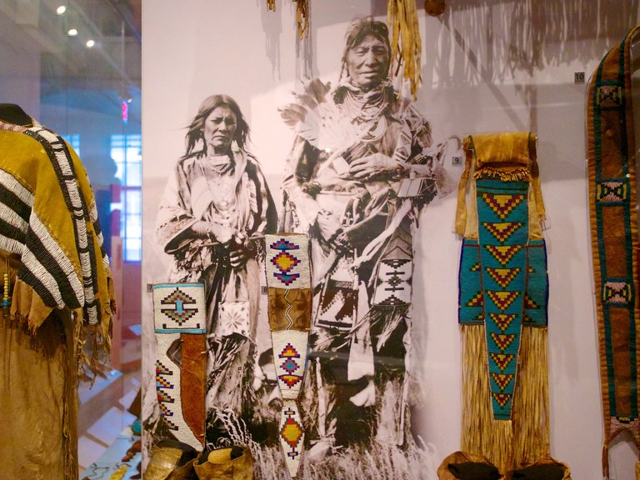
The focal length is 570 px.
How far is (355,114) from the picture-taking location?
7.58 ft

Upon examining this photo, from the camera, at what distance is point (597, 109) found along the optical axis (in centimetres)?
224

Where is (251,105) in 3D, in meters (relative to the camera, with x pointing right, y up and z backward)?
(-0.29, 0.56, -2.35)

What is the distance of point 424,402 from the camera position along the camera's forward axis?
231 centimetres

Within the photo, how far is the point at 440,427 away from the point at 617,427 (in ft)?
2.12

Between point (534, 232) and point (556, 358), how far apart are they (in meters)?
0.50

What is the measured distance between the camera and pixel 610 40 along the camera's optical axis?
89.9 inches

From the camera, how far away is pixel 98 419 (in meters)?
2.54

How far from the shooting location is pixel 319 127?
7.60ft

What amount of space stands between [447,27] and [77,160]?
1.52 m

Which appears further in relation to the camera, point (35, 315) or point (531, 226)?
point (531, 226)

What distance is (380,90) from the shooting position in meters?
2.31

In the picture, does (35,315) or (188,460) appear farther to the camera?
(188,460)

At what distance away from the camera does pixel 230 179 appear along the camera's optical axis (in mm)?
2348

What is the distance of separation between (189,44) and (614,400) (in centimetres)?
220

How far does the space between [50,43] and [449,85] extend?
67.9 inches

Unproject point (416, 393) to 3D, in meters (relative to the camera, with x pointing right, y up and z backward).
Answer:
(0.38, -0.62, -2.31)

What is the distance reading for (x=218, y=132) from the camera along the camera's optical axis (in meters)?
2.36

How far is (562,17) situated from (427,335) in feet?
4.45

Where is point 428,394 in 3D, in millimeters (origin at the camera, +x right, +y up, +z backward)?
(434, -621, -2310)
